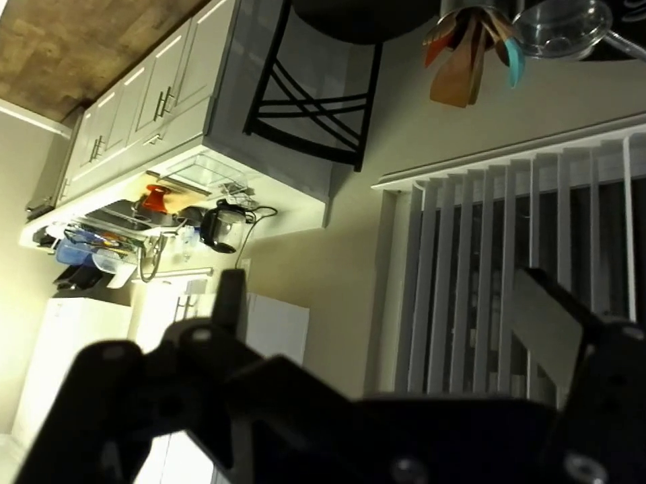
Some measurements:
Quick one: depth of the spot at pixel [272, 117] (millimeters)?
1764 mm

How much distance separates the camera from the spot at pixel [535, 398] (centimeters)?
147.6 cm

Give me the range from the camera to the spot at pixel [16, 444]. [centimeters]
372.3 cm

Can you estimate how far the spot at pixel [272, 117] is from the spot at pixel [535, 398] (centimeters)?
123.9 cm

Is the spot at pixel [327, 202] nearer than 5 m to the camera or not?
Yep

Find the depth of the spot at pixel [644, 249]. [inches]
53.8 in

